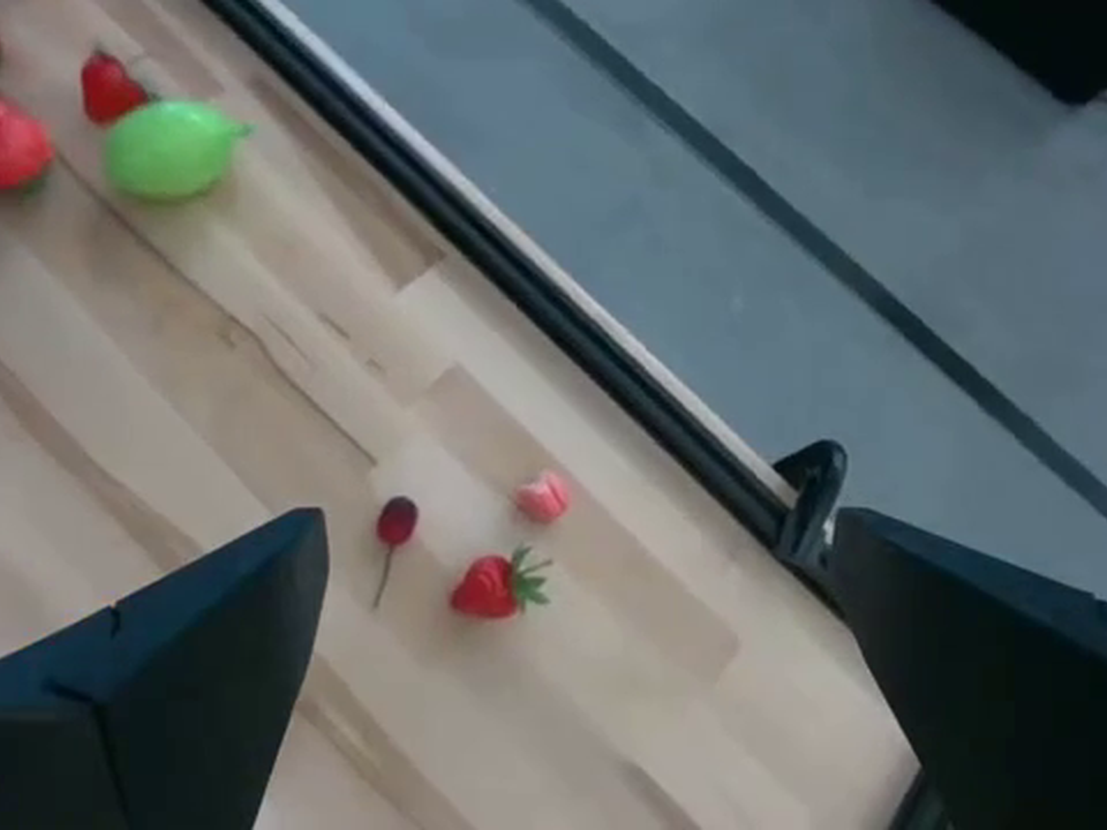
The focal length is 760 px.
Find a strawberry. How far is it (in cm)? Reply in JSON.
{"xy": [501, 584], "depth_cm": 36.7}
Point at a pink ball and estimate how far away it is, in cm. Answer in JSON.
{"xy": [543, 499], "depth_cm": 39.3}
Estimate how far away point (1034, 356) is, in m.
1.713
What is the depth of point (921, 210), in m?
1.811
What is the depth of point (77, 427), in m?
0.370
